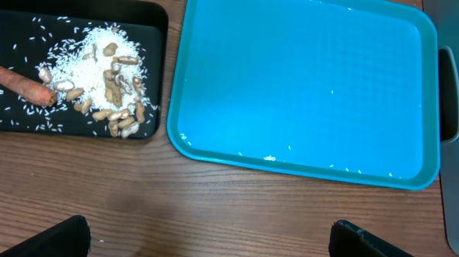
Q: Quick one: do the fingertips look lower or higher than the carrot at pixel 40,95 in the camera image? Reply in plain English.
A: The fingertips are lower in the camera image.
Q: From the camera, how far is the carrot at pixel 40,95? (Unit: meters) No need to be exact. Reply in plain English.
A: The carrot at pixel 40,95 sits about 0.31 m away.
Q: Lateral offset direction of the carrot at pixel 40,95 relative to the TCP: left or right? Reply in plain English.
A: Looks like left.
